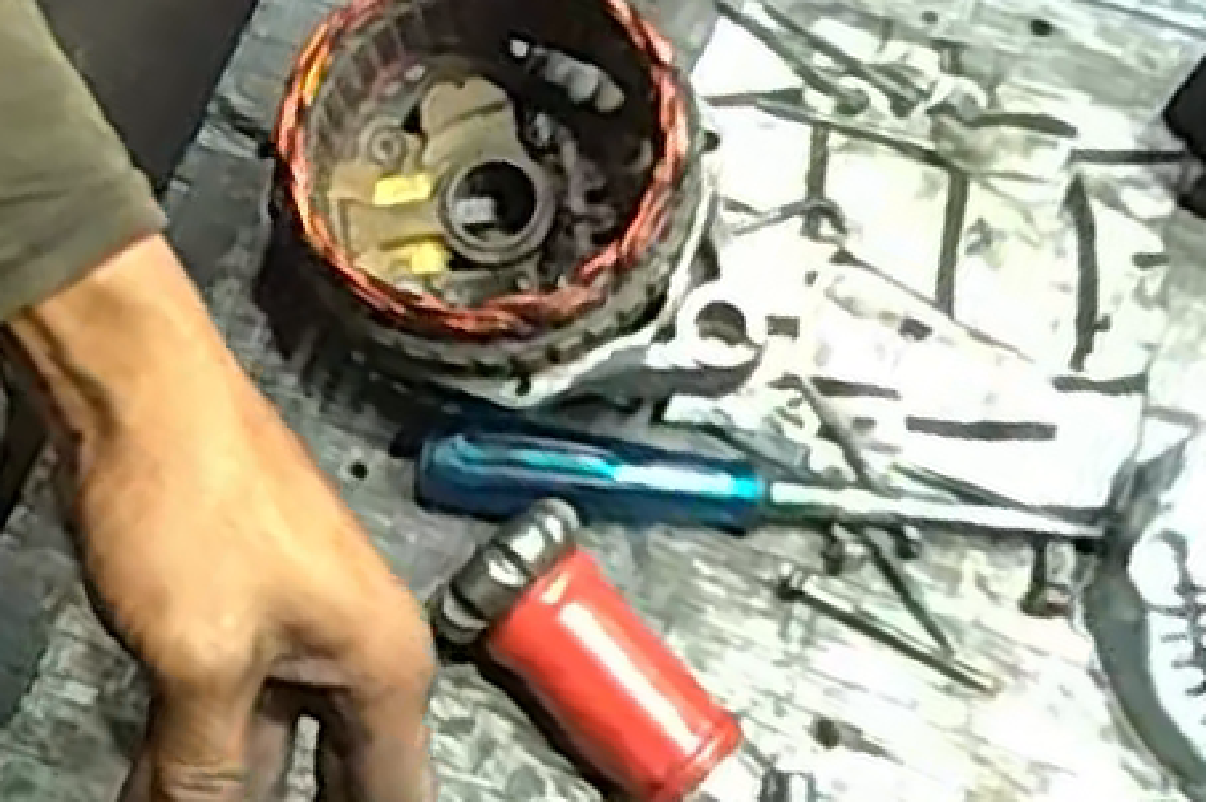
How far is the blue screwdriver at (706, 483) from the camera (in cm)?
51.6
